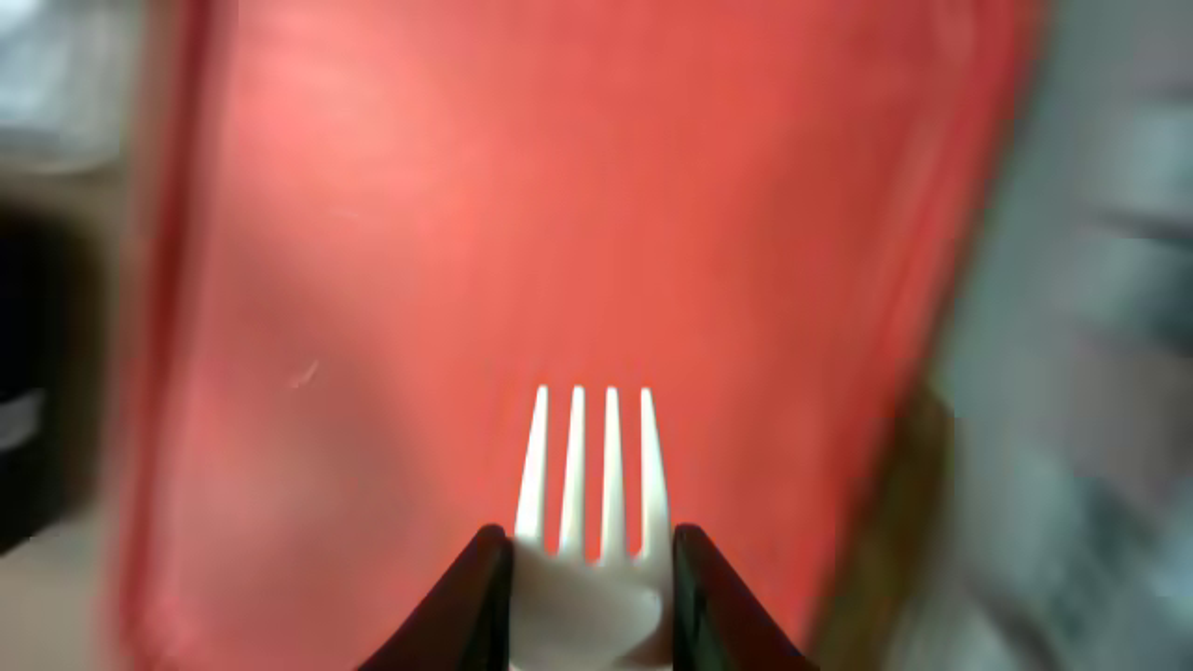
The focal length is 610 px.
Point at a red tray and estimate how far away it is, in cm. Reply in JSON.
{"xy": [507, 196], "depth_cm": 23.5}
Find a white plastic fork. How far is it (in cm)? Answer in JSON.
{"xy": [589, 608], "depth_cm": 8.8}
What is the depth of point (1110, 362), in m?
0.156
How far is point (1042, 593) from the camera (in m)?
0.167
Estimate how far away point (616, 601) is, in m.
0.089
